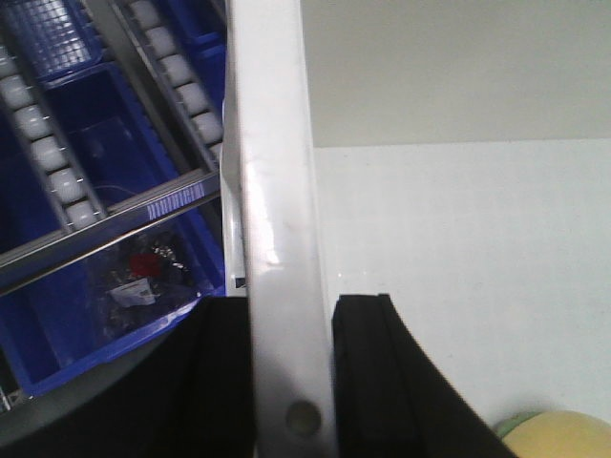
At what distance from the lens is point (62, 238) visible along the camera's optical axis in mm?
466

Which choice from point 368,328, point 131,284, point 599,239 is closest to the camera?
point 368,328

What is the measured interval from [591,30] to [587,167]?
0.515 ft

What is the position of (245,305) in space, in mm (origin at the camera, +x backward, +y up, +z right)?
(-98, -20, -10)

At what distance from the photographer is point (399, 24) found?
0.22 meters

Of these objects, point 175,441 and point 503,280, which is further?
point 503,280

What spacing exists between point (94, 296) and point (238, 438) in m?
0.95

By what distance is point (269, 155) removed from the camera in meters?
0.10

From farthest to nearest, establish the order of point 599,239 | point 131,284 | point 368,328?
1. point 131,284
2. point 599,239
3. point 368,328

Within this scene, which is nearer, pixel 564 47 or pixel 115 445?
pixel 115 445

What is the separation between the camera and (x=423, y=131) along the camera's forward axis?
316 millimetres

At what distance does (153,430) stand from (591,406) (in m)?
0.37

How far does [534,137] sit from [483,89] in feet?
0.38

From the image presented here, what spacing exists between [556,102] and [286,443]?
1.029 ft

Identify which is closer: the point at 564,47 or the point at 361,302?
the point at 361,302

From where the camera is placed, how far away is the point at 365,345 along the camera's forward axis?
0.09 metres

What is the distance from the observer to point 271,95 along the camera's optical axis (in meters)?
0.11

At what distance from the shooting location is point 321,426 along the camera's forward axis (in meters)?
0.08

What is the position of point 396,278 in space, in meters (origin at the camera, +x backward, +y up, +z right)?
(-0.317, -0.047, 0.069)

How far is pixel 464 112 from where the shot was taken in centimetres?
29.2

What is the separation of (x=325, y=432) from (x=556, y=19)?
0.24 metres

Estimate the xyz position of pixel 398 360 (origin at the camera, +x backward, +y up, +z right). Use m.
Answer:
(-0.085, -0.027, 0.019)

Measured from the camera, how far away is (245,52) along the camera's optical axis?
11.1 cm
